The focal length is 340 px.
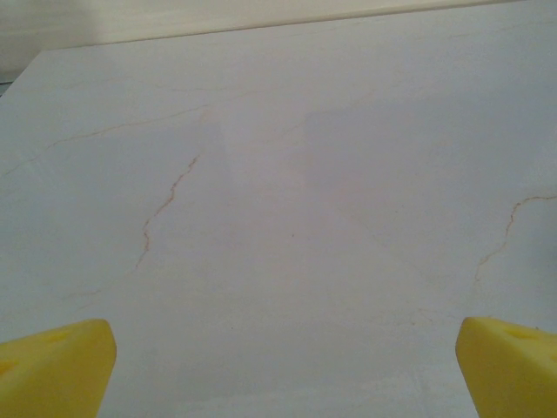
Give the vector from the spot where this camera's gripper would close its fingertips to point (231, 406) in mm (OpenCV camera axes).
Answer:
(-21, 48, 49)

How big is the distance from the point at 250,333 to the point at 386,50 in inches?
11.89

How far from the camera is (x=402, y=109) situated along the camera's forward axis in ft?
0.888

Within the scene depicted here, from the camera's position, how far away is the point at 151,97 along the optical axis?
0.312m

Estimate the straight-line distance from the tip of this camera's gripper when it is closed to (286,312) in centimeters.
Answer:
7.6

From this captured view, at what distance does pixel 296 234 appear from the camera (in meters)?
0.198

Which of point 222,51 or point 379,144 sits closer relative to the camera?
point 379,144

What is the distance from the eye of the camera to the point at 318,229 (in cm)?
20.0

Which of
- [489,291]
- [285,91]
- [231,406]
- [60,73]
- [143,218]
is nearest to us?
[231,406]

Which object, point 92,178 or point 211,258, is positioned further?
point 92,178

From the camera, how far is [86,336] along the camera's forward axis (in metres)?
0.083

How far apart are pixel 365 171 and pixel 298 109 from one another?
0.087 m

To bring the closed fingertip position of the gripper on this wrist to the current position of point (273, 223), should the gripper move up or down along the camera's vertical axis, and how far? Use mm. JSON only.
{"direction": "up", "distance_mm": 26}

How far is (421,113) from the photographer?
26.5 centimetres

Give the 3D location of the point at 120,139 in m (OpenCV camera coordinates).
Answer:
(-0.127, -0.055, 0.272)

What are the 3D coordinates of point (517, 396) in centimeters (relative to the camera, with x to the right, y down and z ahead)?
(5.0, 4.0, 7.2)

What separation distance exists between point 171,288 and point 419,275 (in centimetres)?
13.0

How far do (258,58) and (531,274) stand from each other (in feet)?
0.959

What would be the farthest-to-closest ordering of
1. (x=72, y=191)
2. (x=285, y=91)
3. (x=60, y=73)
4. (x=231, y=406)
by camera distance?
(x=60, y=73)
(x=285, y=91)
(x=72, y=191)
(x=231, y=406)

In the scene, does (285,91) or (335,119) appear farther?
(285,91)

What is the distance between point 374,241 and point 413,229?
25 mm

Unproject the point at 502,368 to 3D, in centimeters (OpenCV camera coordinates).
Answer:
(5.0, 3.6, 7.6)

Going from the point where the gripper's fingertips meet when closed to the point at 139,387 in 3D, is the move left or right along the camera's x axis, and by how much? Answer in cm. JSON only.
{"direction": "left", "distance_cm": 6.3}

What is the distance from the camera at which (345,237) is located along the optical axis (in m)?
0.195

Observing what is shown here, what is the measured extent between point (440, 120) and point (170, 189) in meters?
0.205

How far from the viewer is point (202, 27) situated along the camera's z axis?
1.296ft

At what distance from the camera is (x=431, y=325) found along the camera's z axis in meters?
0.158
